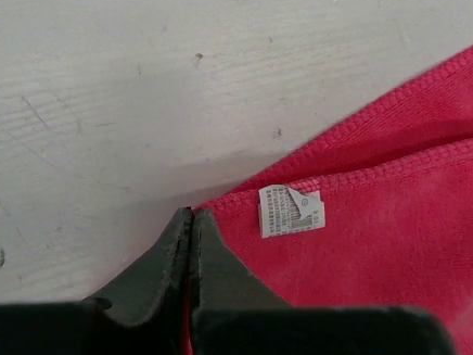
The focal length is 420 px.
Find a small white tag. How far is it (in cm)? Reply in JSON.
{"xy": [289, 211], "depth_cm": 16.9}
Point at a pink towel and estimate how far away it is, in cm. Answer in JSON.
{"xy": [435, 180], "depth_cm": 18.2}
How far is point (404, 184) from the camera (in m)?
0.180
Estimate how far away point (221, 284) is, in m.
0.082
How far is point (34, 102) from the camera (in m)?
0.163
